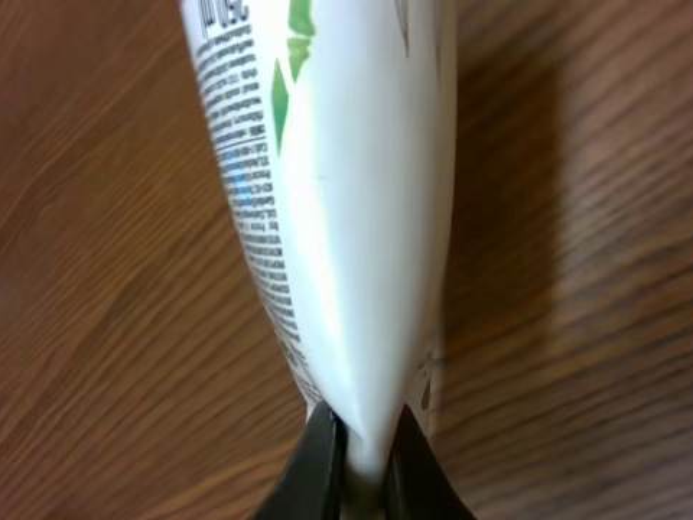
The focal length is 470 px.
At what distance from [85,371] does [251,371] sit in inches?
5.17

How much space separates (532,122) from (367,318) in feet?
0.500

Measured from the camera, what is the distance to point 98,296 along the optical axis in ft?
0.983

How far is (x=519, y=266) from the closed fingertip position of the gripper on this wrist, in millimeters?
123

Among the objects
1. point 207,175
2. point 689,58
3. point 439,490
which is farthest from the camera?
point 207,175

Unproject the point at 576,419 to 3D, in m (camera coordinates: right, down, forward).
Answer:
(0.093, 0.064, 0.184)

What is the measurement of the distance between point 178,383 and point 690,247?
25.9 centimetres

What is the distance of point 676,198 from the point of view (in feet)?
0.550

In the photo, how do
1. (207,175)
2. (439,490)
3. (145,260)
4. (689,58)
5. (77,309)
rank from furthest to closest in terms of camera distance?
1. (77,309)
2. (145,260)
3. (207,175)
4. (689,58)
5. (439,490)

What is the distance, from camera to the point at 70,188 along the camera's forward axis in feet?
1.010

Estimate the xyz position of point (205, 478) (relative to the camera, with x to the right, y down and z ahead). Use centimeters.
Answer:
(-7.9, 12.4, 26.7)

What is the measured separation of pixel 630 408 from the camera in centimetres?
17.6

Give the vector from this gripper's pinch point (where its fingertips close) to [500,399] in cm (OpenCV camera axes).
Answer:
(6.2, 2.5, 10.2)

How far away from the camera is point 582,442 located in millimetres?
183

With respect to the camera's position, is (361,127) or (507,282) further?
(507,282)

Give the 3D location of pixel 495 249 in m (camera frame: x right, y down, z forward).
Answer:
(0.063, -0.005, 0.195)

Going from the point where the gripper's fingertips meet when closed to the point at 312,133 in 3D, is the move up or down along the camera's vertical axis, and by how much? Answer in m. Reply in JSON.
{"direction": "up", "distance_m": 0.053}

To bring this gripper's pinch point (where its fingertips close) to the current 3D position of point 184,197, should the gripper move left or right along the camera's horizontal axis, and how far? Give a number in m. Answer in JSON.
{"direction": "left", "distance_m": 0.095}

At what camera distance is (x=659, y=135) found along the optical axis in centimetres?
16.9

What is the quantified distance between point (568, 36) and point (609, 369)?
0.132 m

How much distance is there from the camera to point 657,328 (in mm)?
171

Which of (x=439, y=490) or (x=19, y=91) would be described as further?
(x=19, y=91)

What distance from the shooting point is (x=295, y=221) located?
0.071 metres

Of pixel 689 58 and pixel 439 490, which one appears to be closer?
pixel 439 490

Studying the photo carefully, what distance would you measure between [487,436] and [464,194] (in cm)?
10.5

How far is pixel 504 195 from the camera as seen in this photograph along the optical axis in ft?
0.634

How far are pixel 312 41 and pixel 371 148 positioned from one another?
0.017 metres
